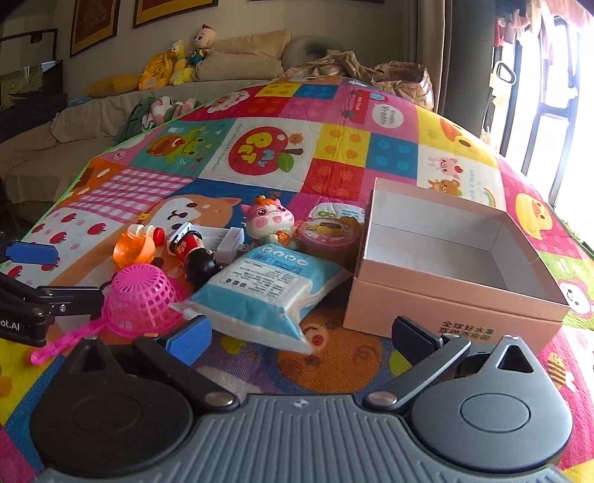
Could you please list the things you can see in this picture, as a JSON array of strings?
["open pink box", "blue and white packet", "pink toy with a perforated bowl and a handle", "orange toy", "small figurine with black and red parts", "pink and white animal-like toy", "round container with a pink lid", "colorful patterned play mat", "sofa", "cushions", "plush toys", "framed pictures", "curtain", "black robot gripper"]
Could you check if the blue packet at pixel 267,294 is closer to the camera than 8.9 cm? Yes or no?
No.
Straight-line distance, the open box at pixel 457,297 to the blue packet at pixel 267,294? Answer in a sentence.
Between the open box at pixel 457,297 and the blue packet at pixel 267,294, the distance is 13.1 cm.
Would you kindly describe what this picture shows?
A black robot gripper faces a colorful cartoon-patterned mat holding an open pink box, a blue and white packet and several small toys, with a sofa and plush toys in the background.
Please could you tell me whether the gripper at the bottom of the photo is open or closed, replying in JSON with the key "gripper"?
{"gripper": "open"}
Depth of the open box at pixel 457,297 from the viewer? Answer in a sentence.
Seen from the camera, the open box at pixel 457,297 lies at a depth of 17.0 cm.
hey which is further back, the point at 470,263 or the point at 130,207
Answer in a sentence.
Out of the point at 470,263 and the point at 130,207, the one further from the camera is the point at 130,207.
